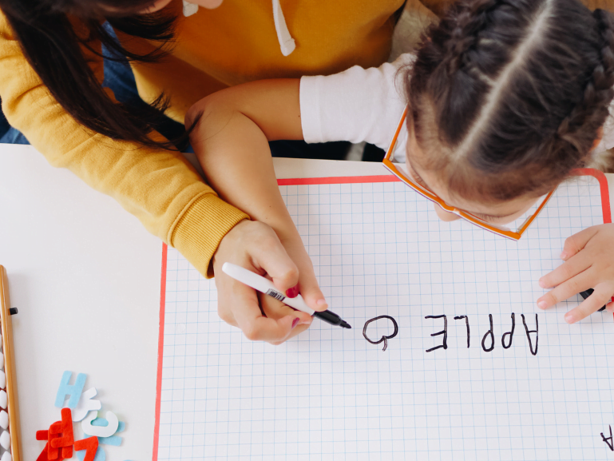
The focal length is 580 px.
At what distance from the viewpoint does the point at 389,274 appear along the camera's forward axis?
64 centimetres

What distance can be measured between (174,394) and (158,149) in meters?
0.27

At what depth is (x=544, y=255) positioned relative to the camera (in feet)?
2.04

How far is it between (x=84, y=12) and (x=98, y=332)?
13.8 inches

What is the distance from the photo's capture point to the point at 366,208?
66 centimetres

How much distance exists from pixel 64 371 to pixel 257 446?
227mm

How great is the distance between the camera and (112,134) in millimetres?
652

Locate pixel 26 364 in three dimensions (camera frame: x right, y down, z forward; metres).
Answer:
(-0.30, 0.15, 0.66)

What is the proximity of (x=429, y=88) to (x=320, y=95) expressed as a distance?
0.19 meters

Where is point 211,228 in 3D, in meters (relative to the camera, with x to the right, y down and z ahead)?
(-0.10, 0.00, 0.64)

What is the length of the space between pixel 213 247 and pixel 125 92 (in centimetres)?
39

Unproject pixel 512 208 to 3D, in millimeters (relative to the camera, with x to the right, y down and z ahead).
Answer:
(206, -22, 562)

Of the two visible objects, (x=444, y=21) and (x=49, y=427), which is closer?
(x=444, y=21)

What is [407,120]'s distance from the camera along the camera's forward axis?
0.58 meters

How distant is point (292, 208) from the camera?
0.68m

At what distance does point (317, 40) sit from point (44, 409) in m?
0.51

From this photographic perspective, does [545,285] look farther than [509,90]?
Yes

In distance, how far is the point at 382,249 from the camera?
2.12ft

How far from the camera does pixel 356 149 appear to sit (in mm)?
900

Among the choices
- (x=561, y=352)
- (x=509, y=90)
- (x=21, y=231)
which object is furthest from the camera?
(x=21, y=231)

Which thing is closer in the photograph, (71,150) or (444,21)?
(444,21)

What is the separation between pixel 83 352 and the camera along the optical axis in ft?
2.16

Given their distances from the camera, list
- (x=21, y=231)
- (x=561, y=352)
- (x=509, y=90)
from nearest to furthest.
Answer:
(x=509, y=90), (x=561, y=352), (x=21, y=231)
